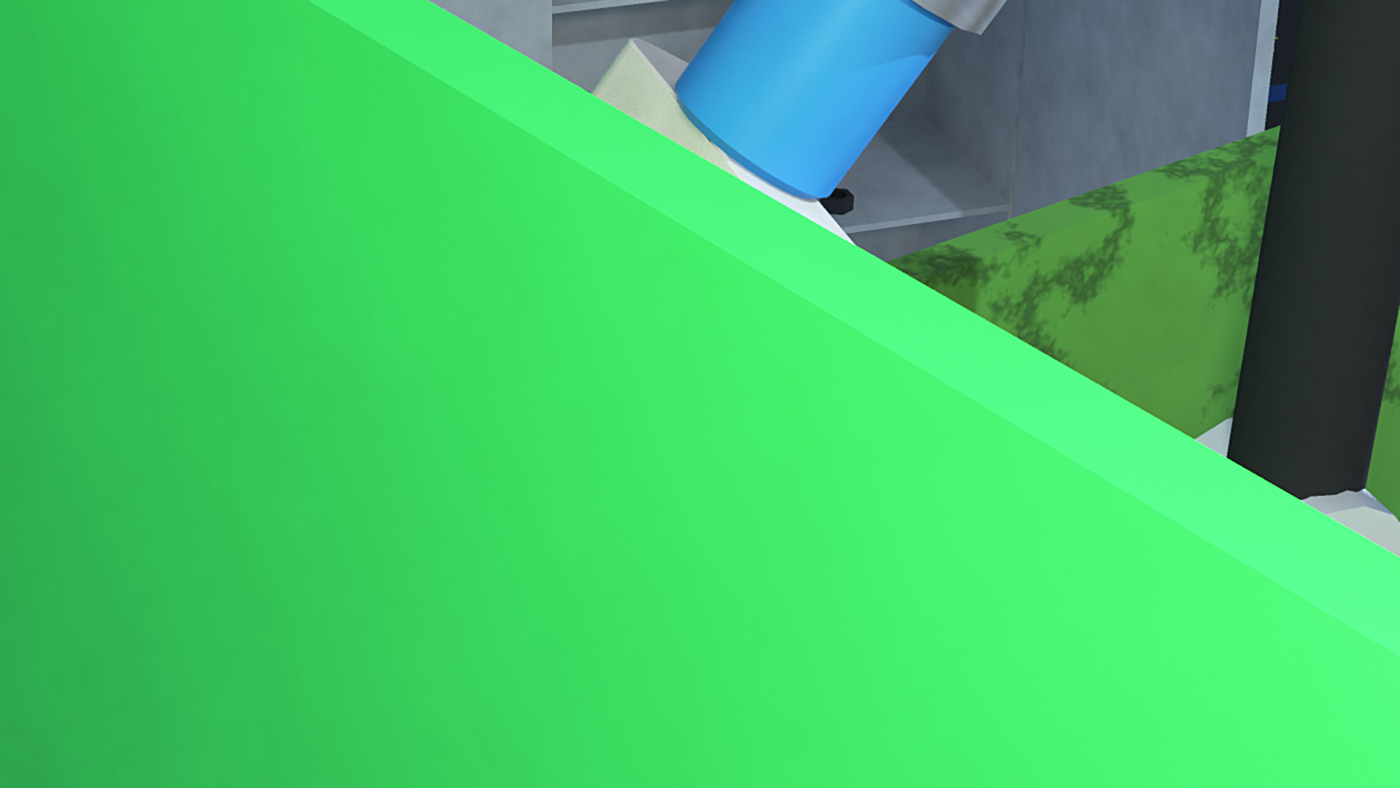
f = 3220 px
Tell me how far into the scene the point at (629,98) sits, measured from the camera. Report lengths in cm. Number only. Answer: 91.3
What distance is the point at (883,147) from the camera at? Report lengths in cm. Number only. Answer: 295.5
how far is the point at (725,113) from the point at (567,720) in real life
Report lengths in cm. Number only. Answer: 25.9
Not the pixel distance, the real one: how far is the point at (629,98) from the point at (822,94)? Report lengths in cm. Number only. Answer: 7.0
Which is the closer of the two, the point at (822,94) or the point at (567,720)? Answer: point at (567,720)
